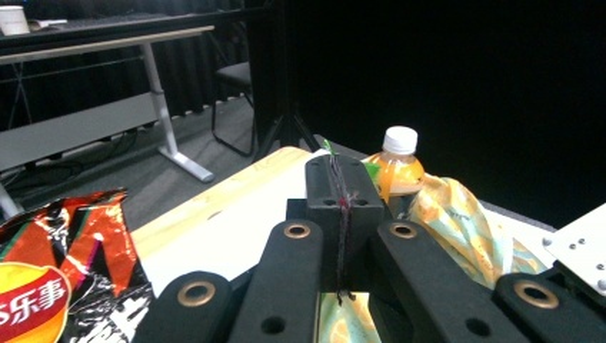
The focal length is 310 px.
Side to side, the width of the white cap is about 3.0 centimetres.
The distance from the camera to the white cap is 29.8 centimetres.
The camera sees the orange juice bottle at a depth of 30.6 centimetres.
